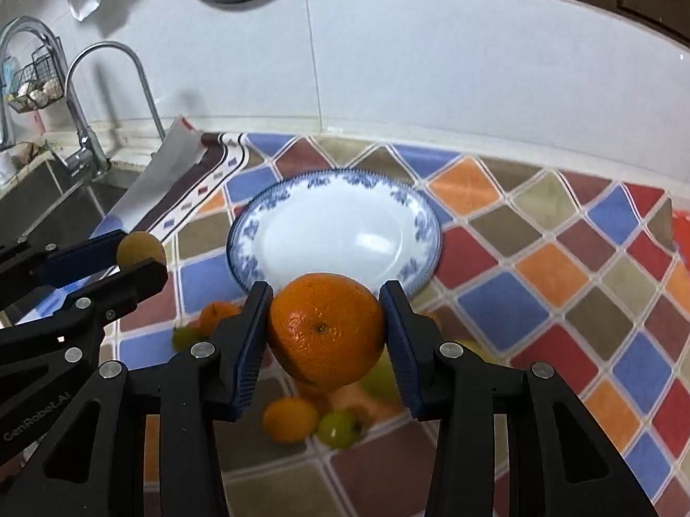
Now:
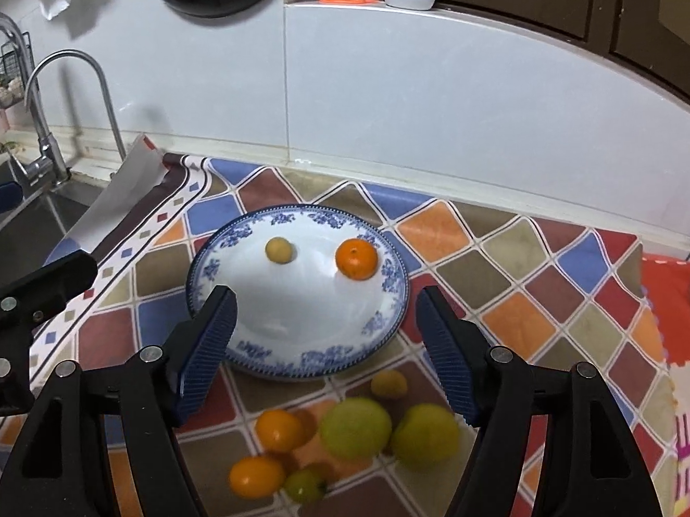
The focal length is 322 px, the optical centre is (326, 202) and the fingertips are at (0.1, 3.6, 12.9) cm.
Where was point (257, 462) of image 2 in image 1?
[291, 405]
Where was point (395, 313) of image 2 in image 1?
[428, 260]
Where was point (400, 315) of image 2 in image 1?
[434, 262]
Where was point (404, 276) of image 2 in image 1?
[437, 227]
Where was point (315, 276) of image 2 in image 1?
[351, 230]
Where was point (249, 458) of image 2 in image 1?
[283, 400]
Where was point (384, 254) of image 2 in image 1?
[416, 208]
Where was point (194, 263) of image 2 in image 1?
[234, 225]
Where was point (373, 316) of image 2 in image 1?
[407, 262]
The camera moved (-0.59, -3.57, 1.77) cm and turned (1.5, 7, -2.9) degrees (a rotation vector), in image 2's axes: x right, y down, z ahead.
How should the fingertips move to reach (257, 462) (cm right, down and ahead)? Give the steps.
Match in image 1: (291, 405)
Lens distortion: too large to triangulate
Estimated depth: about 15.5 cm
Right of the camera: about -4.5 cm
Down from the camera: about 17.0 cm
From the fingertips = (right, down, depth) - fingertips = (-4.5, 17.0, 15.5) - (0.1, 3.6, 12.9) = (-4.6, 13.4, 2.6) cm
Would the fingertips close on that exact spot? no
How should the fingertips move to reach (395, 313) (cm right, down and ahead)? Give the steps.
Match in image 1: (428, 260)
Lens distortion: too large to triangulate
Estimated depth: about 27.3 cm
Right of the camera: about 6.3 cm
Down from the camera: about 10.1 cm
From the fingertips = (right, down, depth) - fingertips = (6.3, 10.1, 27.3) - (0.1, 3.6, 12.9) = (6.2, 6.5, 14.4) cm
Would the fingertips close on that exact spot? no
